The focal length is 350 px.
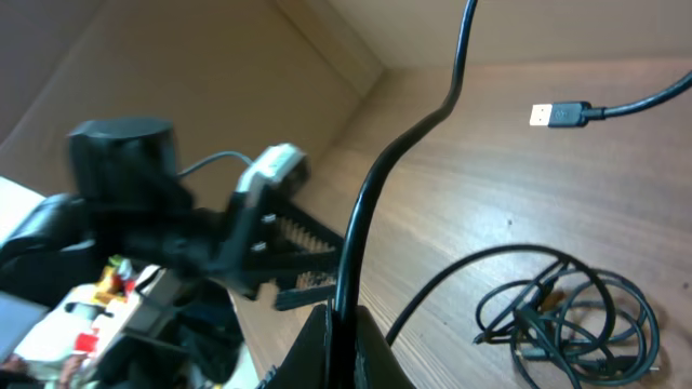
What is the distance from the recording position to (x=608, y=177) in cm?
43.4

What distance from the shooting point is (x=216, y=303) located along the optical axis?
2.109 meters

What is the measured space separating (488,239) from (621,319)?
0.180 meters

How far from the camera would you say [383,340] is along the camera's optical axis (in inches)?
2.83

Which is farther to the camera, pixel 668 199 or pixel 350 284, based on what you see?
pixel 668 199

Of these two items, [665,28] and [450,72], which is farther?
[450,72]

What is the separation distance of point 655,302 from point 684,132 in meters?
0.206

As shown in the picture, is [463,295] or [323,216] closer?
[463,295]

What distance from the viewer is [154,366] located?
2.155m

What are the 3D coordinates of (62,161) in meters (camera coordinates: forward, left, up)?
(0.788, 0.637, 0.074)

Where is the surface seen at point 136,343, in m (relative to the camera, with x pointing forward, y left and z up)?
(2.078, 1.230, -0.893)

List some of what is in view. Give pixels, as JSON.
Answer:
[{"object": "cable", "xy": [381, 178]}, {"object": "plug", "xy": [557, 112]}]

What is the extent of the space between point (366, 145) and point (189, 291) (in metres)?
1.788

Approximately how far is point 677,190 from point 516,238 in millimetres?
173

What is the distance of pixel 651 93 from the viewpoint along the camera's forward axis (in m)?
0.450

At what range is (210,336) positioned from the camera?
205.3 centimetres

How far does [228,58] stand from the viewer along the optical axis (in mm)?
862

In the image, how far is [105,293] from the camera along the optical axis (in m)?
1.961
